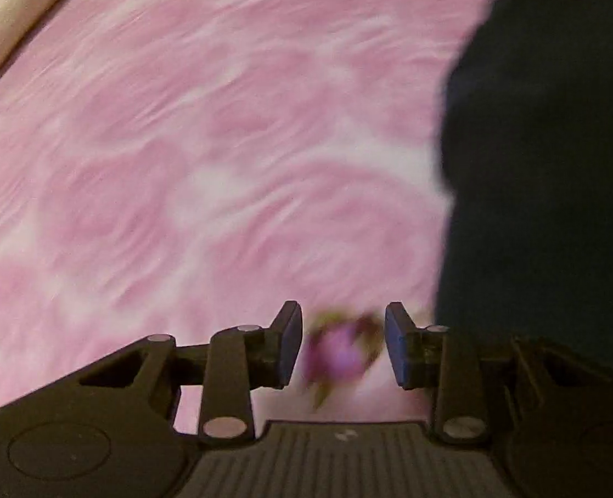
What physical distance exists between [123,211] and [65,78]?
0.206m

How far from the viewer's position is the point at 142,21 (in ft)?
1.190

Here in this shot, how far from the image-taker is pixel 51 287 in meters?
0.239

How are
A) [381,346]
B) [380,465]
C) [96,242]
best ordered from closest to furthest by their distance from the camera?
[380,465], [381,346], [96,242]

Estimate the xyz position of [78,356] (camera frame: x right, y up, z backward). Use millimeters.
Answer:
(-138, -67, -217)

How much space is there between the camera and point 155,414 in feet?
0.216

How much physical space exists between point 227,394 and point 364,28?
1.054 ft

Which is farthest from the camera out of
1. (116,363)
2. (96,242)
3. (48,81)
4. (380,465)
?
(48,81)

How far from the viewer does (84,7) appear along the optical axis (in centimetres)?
40.6

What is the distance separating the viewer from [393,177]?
0.788 ft

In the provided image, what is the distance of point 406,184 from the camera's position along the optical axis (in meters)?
0.237

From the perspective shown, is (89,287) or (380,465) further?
(89,287)

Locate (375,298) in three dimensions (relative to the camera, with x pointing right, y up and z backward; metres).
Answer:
(0.035, -0.026, -0.210)

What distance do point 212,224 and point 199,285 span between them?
39 millimetres

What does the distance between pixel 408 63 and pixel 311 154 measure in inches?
4.42

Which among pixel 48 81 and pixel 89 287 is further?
pixel 48 81

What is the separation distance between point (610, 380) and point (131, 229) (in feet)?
0.841

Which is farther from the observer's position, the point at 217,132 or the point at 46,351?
the point at 217,132

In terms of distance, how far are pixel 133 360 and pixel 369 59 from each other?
278mm

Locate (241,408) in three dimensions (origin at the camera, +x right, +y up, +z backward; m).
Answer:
(-0.012, -0.030, -0.073)

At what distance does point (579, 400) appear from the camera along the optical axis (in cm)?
6.1

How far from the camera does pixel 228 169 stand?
0.851ft

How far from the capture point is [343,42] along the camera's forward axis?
0.303m
